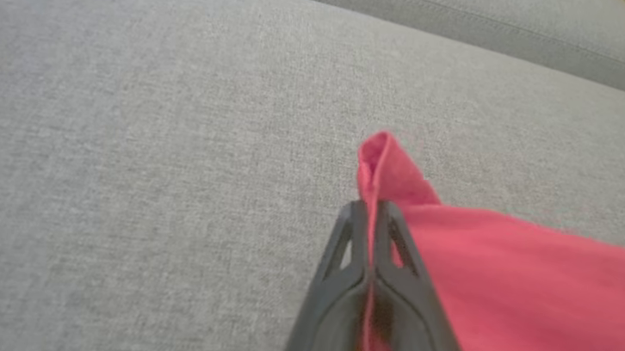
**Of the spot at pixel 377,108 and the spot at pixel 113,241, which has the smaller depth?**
the spot at pixel 113,241

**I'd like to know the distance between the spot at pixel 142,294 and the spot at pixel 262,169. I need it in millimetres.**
61 millimetres

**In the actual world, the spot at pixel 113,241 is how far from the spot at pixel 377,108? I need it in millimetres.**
126 millimetres

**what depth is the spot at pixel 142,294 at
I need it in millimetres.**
127 millimetres

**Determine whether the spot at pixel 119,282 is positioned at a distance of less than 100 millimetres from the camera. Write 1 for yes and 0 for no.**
0

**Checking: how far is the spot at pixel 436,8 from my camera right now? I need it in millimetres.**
417 millimetres

